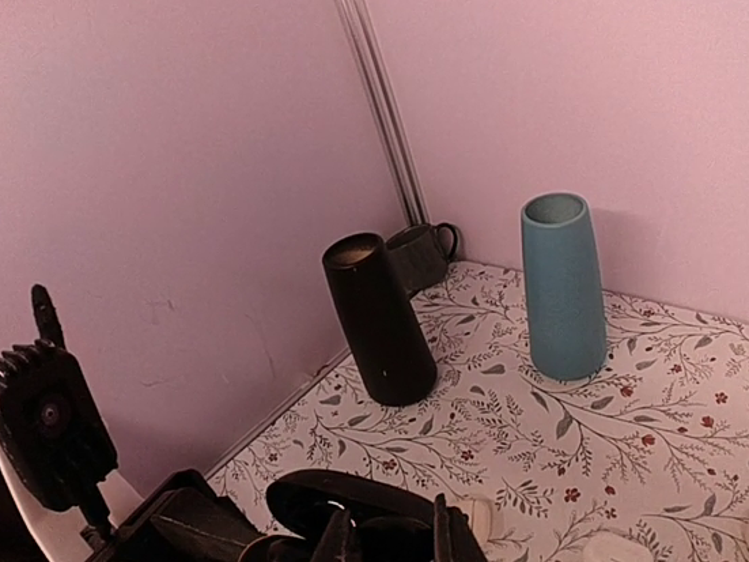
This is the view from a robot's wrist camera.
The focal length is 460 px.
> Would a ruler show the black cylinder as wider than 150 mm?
Nope
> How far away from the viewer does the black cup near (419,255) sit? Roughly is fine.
That's 775 mm.
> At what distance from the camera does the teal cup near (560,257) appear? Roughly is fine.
437 mm from the camera.
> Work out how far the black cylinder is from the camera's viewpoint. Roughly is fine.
Depth: 534 mm.
